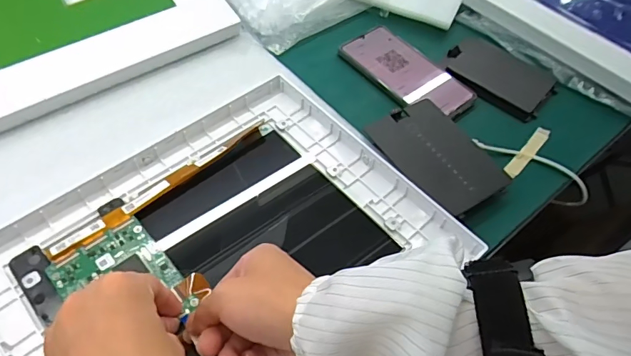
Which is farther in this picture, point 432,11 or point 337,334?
point 432,11

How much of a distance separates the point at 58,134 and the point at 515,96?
46.0 cm

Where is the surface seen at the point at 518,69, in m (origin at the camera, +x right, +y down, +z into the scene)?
(0.229, -0.122, 0.506)

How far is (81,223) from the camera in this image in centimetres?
35.2

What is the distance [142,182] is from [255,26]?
0.232 m

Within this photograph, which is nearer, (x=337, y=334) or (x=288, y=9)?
(x=337, y=334)

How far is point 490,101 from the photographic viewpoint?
48.9 cm

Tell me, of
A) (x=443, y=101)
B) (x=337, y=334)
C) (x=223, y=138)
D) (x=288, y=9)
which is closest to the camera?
(x=337, y=334)

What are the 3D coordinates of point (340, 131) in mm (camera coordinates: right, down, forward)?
(23, -42, 413)

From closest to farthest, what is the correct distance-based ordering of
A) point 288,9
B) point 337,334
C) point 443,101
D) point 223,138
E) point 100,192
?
point 337,334, point 100,192, point 223,138, point 443,101, point 288,9

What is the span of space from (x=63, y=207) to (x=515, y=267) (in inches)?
12.99

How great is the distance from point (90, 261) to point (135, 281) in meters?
0.111

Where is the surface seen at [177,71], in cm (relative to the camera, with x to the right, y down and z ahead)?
(-14.3, -11.1, 46.6)

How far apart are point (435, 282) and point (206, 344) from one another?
14.6 cm

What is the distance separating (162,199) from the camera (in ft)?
1.207

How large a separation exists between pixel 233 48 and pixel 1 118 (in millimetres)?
230

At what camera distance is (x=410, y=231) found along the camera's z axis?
1.209 ft

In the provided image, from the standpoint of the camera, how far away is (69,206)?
1.183 feet

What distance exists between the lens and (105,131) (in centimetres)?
42.1

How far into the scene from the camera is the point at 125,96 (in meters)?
0.441

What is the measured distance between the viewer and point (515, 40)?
1.765ft

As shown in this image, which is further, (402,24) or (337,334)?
(402,24)

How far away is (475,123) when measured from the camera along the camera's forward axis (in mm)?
461
